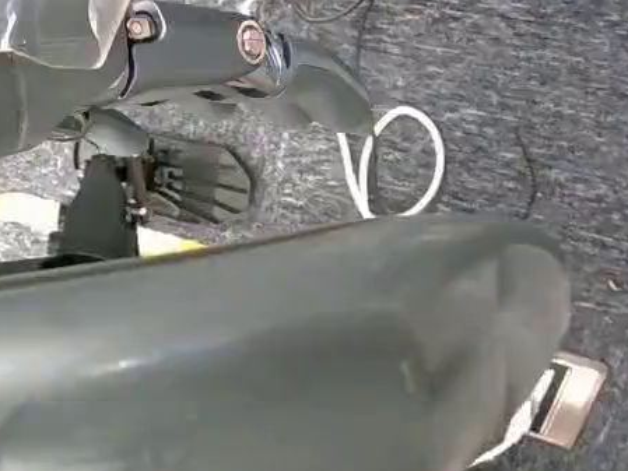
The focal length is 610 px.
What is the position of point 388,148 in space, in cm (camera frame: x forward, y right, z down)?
(69.5, 7.7, -9.4)

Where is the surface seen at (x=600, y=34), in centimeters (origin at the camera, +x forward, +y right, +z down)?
(62.4, 25.9, -18.5)

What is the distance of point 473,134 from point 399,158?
0.077 m

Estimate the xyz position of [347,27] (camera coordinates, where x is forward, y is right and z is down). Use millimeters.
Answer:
(665, 31, -218)

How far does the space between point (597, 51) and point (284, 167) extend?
0.325m

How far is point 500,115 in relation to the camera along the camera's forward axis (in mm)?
662

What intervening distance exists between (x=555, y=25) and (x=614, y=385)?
0.388 meters

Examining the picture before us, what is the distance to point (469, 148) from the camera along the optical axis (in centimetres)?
67.7

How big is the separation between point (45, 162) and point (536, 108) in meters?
0.608

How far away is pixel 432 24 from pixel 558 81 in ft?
0.434

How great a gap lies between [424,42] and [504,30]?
0.073 meters

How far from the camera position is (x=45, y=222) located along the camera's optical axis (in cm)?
83.4

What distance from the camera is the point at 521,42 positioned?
63.9 cm

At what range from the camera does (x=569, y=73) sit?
0.638 m

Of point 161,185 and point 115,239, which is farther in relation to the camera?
point 161,185

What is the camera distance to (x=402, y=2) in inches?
25.51

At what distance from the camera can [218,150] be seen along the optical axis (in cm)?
72.7

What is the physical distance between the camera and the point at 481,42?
64.5cm

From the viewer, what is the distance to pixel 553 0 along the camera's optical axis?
623mm
